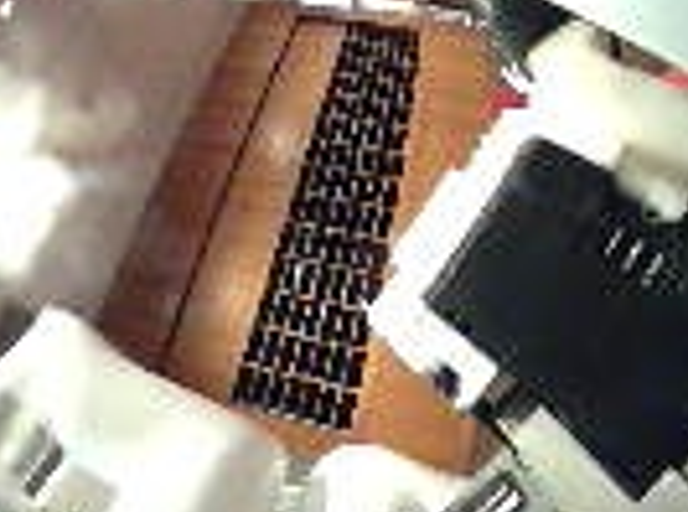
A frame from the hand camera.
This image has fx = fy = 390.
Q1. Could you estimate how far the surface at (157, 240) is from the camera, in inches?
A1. The surface at (157, 240) sits about 126.2 in away.

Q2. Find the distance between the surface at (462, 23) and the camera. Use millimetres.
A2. 3920 mm.

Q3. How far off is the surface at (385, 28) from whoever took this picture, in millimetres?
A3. The surface at (385, 28) sits about 4010 mm away.

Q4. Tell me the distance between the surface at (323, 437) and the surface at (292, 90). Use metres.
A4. 3.154 m

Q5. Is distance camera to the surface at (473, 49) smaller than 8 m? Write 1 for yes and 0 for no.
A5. 1

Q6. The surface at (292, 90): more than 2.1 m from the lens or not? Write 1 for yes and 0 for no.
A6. 1

